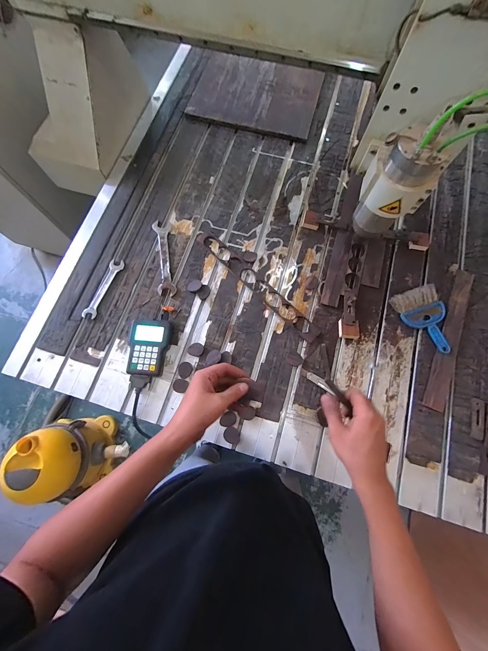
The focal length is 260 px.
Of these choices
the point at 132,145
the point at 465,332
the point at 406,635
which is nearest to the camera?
the point at 406,635

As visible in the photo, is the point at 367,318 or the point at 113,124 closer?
the point at 367,318

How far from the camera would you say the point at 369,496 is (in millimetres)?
341

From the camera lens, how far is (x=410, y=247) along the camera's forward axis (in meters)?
0.803

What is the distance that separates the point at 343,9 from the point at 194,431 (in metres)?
0.800

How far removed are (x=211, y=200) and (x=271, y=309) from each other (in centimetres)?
42.4

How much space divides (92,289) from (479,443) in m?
1.097

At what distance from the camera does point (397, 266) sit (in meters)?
0.790

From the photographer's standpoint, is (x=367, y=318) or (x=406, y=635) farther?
(x=367, y=318)

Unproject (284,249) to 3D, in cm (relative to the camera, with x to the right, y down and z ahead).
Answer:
(12.3, -23.1, 80.7)

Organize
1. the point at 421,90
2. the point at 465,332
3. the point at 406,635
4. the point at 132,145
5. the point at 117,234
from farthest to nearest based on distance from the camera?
the point at 132,145, the point at 117,234, the point at 465,332, the point at 421,90, the point at 406,635

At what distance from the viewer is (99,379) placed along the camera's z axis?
70.3cm

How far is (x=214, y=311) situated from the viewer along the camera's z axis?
754mm

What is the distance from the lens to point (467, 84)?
45.4 cm

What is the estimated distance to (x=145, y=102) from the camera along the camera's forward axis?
96.3 centimetres

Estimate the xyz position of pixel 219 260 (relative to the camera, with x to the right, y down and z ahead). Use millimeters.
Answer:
(-73, -197, 800)

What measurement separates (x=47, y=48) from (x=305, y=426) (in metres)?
1.216

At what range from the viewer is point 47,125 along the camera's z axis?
822 mm

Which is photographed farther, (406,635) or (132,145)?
(132,145)

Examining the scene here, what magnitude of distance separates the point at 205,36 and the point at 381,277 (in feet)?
2.410

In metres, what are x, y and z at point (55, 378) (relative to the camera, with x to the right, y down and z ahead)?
(-0.505, 0.142, 0.708)

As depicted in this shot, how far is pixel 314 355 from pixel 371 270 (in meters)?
0.309

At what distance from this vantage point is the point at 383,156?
1.825 feet
